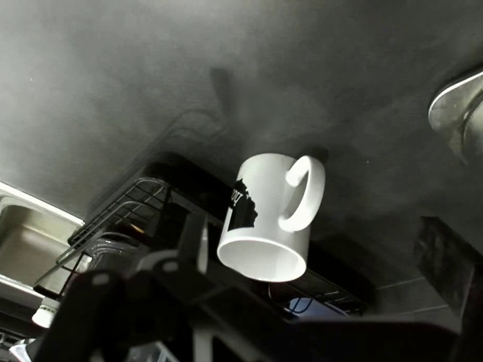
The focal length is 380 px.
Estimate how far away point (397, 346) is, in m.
0.09
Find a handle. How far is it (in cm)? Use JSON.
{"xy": [307, 165], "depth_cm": 35.5}
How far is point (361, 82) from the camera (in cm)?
31.5
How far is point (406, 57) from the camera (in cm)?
29.0
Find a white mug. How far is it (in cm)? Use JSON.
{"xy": [275, 201], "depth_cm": 36.2}
